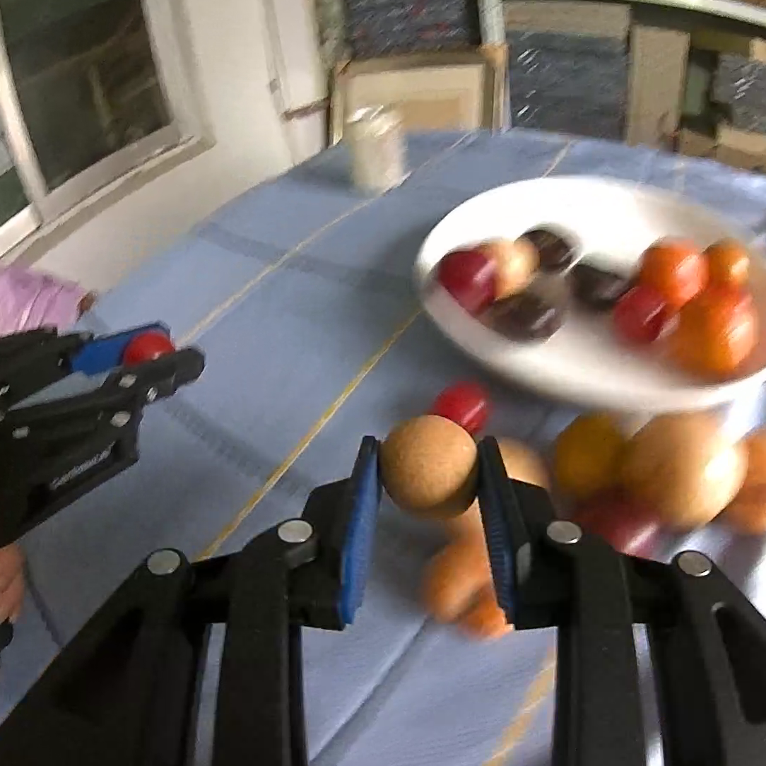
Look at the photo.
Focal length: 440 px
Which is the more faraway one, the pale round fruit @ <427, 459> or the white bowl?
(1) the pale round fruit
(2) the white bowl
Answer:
(2) the white bowl
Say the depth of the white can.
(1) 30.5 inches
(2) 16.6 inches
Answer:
(2) 16.6 inches
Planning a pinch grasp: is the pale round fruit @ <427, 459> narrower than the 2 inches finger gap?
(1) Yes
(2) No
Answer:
(1) Yes
